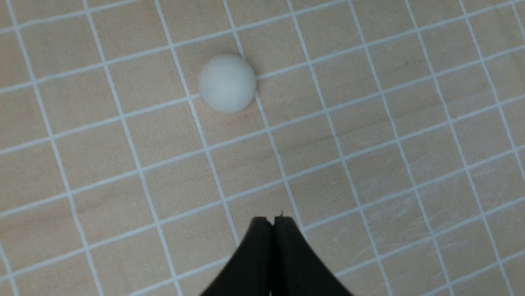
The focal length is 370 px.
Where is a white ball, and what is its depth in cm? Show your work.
Pixel: (227, 82)
Opposite edges: (206, 62), (248, 104)
Size in pixels = √((248 − 206)² + (104 − 62)²) = 59 px
Real size ≈ 3.9 cm
Depth = focal length × real size ÷ size in pixels = 370 × 3.9 ÷ 59 = 24.5 cm
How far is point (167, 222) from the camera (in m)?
0.258
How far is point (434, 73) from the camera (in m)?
0.303
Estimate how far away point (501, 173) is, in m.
0.304
